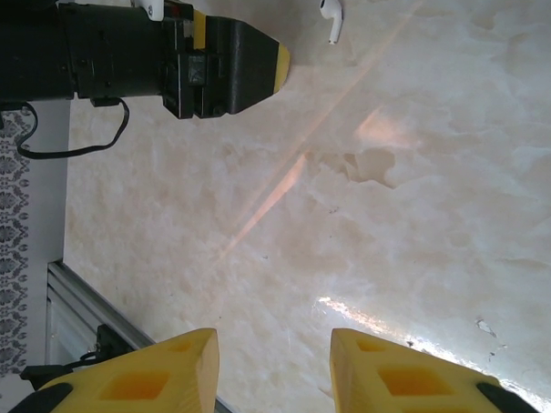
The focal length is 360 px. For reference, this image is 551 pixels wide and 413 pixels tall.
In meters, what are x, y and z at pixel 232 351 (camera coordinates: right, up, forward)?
(-0.044, -0.150, 0.367)

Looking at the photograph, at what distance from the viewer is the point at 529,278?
207 millimetres

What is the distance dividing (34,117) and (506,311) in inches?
27.31

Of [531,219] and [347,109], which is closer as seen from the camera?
[531,219]

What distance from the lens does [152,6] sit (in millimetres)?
217

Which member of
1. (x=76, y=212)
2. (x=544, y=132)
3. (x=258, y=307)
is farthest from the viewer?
(x=76, y=212)

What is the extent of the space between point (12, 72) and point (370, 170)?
0.755ft

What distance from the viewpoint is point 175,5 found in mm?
225

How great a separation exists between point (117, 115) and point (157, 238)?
17.9cm

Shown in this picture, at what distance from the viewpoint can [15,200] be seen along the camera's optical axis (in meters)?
0.600

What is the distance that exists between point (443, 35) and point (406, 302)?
17.9 centimetres

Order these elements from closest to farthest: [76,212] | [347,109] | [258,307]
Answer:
[347,109], [258,307], [76,212]

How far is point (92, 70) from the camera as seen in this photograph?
214 mm

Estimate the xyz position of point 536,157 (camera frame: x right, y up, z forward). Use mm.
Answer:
(147, 27, 201)

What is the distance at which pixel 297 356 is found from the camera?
12.44 inches

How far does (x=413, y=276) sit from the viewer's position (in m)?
0.248

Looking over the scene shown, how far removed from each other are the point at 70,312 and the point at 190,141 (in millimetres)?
436

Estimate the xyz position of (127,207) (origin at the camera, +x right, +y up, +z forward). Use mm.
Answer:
(-199, -2, 477)

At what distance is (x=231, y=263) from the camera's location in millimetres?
359

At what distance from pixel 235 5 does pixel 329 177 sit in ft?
0.622

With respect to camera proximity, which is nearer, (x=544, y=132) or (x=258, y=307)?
(x=544, y=132)

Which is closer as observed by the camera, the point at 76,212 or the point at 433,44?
the point at 433,44

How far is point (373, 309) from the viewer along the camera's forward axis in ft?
0.880
